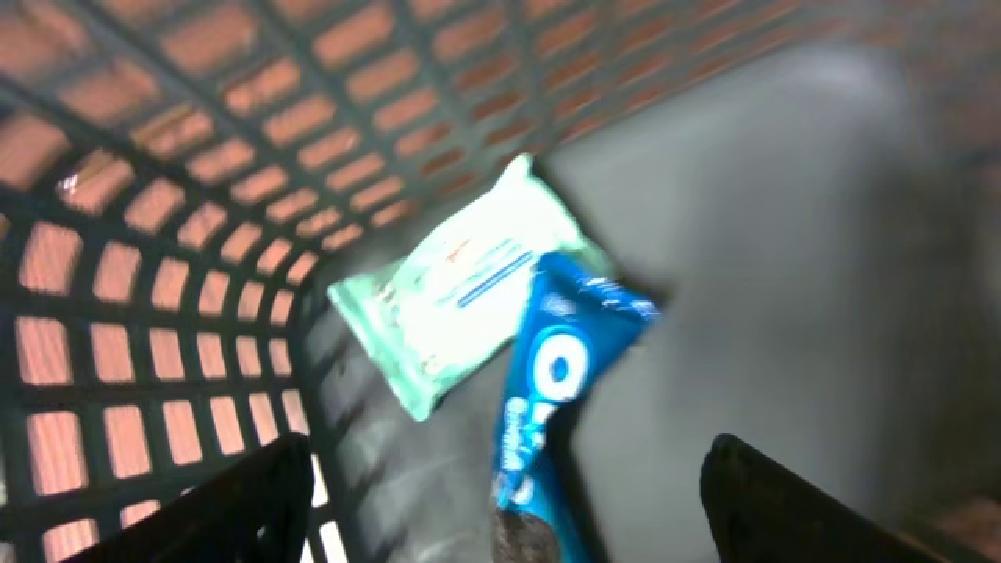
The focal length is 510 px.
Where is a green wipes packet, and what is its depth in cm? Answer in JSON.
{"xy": [429, 310], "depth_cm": 26.0}
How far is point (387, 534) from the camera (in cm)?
27.2
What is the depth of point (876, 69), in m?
0.267
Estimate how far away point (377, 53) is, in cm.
18.0
